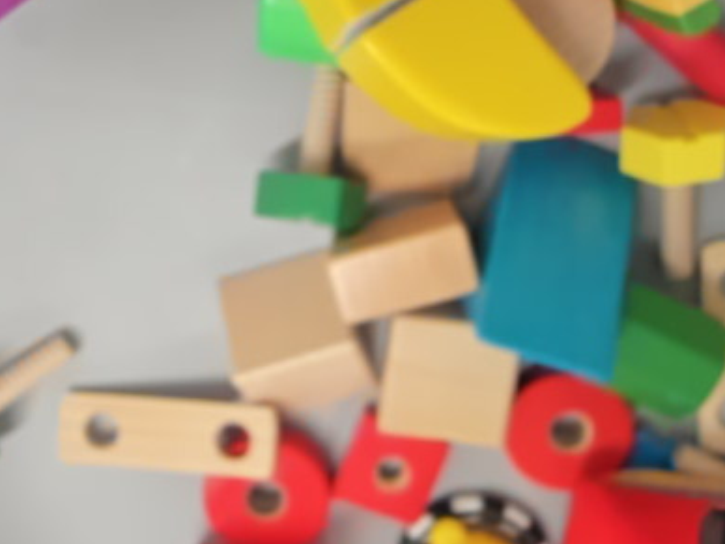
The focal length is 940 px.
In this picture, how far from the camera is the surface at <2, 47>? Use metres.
0.321 metres
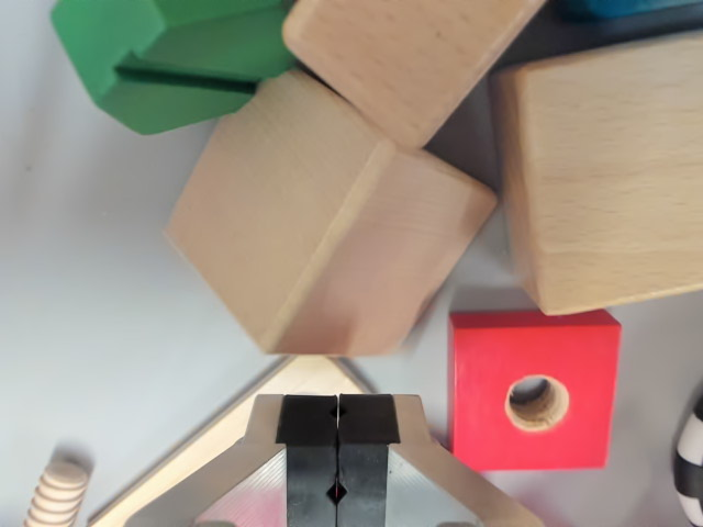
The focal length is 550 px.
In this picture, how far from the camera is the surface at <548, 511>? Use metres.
0.143 metres
